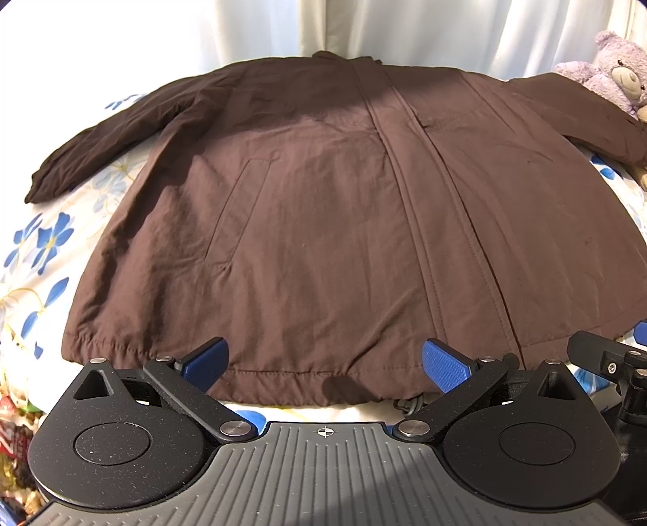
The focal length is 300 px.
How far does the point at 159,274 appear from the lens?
0.742ft

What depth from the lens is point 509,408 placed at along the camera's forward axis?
6.0 cm

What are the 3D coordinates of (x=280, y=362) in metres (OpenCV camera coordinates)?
(-0.029, 0.062, 0.195)

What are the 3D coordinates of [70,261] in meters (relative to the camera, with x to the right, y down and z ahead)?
(-0.294, -0.012, 0.252)

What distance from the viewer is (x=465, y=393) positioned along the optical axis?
7.1cm

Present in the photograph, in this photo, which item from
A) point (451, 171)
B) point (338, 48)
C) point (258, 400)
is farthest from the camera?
point (338, 48)

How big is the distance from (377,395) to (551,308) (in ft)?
0.574

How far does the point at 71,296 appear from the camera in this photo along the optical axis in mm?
226

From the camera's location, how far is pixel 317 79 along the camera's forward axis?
0.436 metres

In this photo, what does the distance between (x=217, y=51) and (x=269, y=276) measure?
0.608 m

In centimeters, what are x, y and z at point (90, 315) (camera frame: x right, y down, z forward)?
(-19.3, 3.6, 18.8)

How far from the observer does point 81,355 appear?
17.0 cm

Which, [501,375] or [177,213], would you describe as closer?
[501,375]

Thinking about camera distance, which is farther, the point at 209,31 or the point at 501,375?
the point at 209,31

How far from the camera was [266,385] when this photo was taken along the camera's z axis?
187mm

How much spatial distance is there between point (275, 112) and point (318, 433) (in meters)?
0.412

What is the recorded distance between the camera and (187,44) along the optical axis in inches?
18.84

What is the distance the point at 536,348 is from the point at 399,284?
0.129m

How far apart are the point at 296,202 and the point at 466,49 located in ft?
2.099

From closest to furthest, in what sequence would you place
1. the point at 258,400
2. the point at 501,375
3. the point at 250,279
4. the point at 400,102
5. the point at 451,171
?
1. the point at 501,375
2. the point at 258,400
3. the point at 250,279
4. the point at 451,171
5. the point at 400,102

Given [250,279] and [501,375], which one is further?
[250,279]

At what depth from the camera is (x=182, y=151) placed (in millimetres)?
313

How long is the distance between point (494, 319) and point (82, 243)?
43.2 centimetres
